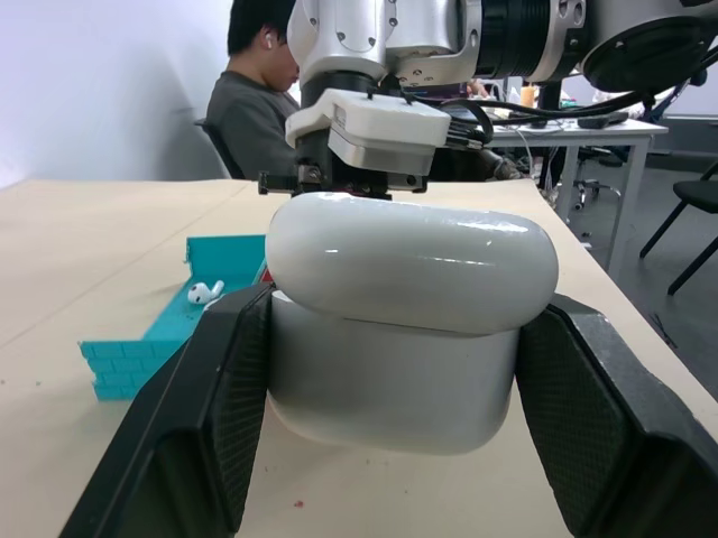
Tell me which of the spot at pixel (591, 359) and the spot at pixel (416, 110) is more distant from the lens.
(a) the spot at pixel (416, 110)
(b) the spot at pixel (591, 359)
a
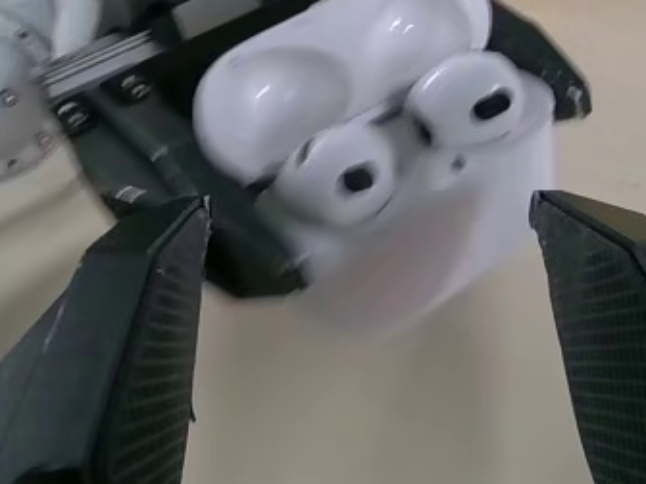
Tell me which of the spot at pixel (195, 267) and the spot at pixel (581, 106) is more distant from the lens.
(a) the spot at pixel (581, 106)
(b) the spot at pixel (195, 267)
a
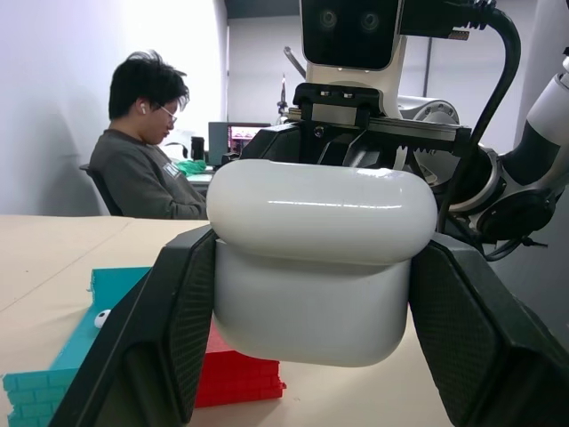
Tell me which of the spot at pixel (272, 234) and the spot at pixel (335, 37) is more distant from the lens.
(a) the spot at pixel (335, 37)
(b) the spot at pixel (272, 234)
a
